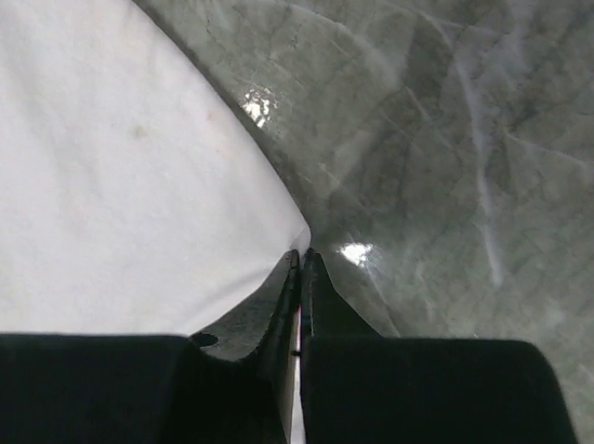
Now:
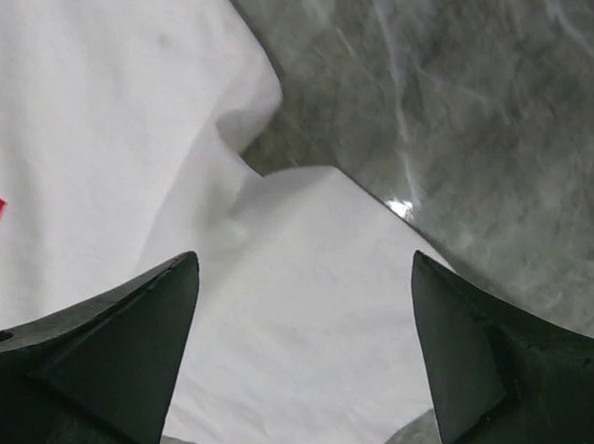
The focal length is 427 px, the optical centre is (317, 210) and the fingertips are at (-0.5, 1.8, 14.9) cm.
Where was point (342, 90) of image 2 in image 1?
[412, 158]
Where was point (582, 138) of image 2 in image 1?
out of view
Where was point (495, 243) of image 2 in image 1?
[589, 321]
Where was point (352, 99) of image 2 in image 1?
[424, 169]
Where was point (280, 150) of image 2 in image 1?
[336, 228]
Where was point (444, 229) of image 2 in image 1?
[529, 307]
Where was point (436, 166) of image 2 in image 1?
[523, 240]
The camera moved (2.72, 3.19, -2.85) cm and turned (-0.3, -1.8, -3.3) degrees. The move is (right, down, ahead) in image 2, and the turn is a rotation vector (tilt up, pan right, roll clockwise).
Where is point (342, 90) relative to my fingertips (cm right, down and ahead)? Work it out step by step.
Match in image 1: (412, 158)
Lens distortion: small
With the camera's turn undone = (412, 158) rotated by (0.3, 1.8, 3.3) degrees = (429, 161)
Parallax in x = 429 - 342 = 87 px
Pixels from centre = 429 - 317 = 112 px
Depth = (focal length · move right - pixels from centre · move ahead) / parallax = (427 · 2.72 - 112 · (-2.85)) / 87 = (1161.44 - (-319.2)) / 87 = 1480.64 / 87 = 17.0 cm
Right of the camera = (x - centre x) · depth / focal length = (342 - 317) · 17.0 / 427 = 1.0 cm
Down from the camera = (y - centre y) · depth / focal length = (90 - 210) · 17.0 / 427 = -4.8 cm
From the fingertips = (right, down, depth) - fingertips = (1.0, -4.8, 17.0) - (-0.5, 1.8, 14.9) = (1.5, -6.6, 2.1) cm
Between the fingers? no
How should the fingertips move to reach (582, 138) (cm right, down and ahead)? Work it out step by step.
Match in image 1: out of view, so can't triangulate
Depth ≈ 15.8 cm
Right of the camera = (x - centre x) · depth / focal length = (582 - 317) · 15.8 / 427 = 9.8 cm
Down from the camera = (y - centre y) · depth / focal length = (138 - 210) · 15.8 / 427 = -2.7 cm
From the fingertips = (right, down, depth) - fingertips = (9.8, -2.7, 15.8) - (-0.5, 1.8, 14.9) = (10.3, -4.5, 0.9) cm
Between the fingers? no
